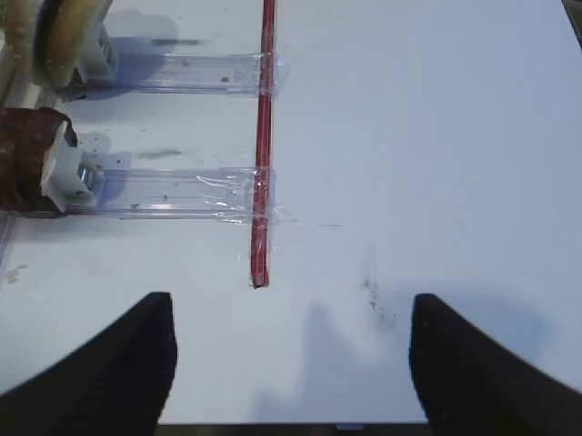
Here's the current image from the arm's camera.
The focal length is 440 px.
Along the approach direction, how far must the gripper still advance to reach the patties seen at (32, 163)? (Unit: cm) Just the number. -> 13.7
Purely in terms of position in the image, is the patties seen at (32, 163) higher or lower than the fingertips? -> higher
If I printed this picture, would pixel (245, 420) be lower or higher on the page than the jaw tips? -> lower
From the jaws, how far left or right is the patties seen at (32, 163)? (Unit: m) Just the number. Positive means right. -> -0.141
